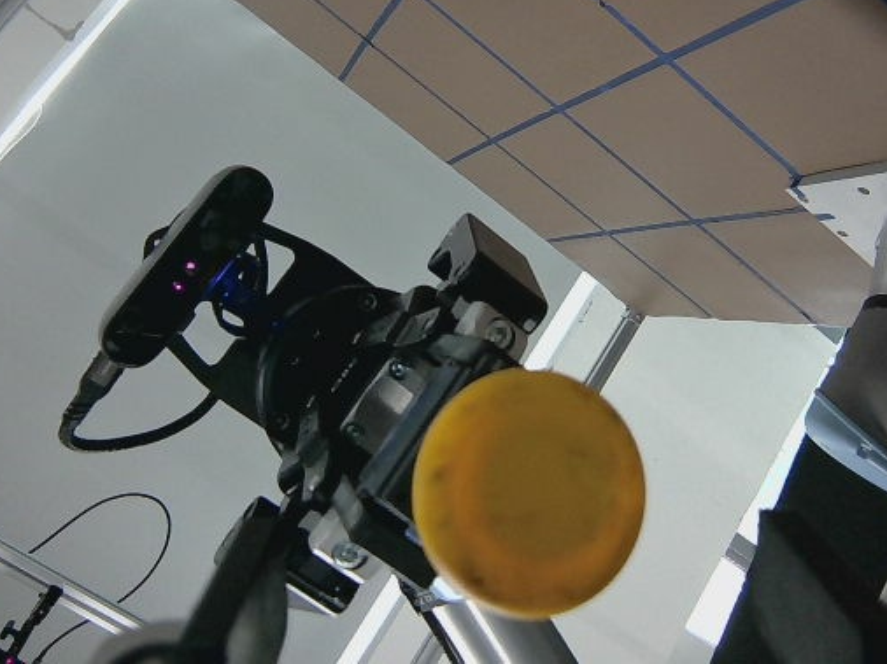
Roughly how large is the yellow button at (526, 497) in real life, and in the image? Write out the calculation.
True size ≈ 4.1 cm
Edge pixels: (475, 600), (582, 385)
Apparent size = √((582 − 475)² + (600 − 385)²) = 240 px
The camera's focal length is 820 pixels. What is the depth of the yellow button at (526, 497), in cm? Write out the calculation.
Depth = focal length × true size ÷ apparent size = 820 × 4.1 ÷ 240 = 14.0 cm
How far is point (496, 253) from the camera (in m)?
0.252
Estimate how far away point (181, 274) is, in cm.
29.8
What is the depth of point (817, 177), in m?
0.818
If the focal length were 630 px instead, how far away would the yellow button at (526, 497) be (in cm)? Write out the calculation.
Depth = focal length × true size ÷ apparent size = 630 × 4.1 ÷ 240 = 10.8 cm
